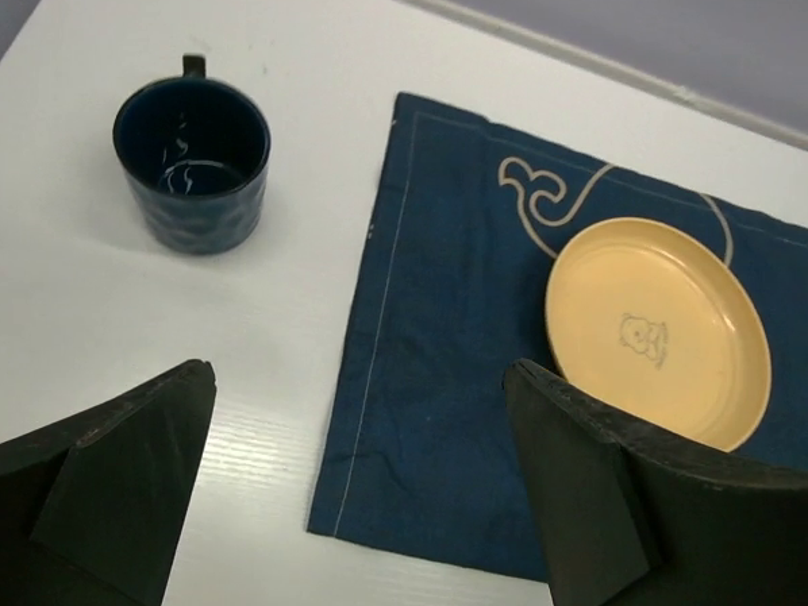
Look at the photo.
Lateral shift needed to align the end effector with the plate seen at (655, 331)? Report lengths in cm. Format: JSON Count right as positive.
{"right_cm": 23.4}
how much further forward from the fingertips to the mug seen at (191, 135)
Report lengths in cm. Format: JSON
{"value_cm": 23.3}
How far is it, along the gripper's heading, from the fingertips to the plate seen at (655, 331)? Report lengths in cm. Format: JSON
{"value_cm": 17.7}
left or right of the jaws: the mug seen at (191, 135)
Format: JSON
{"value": "left"}
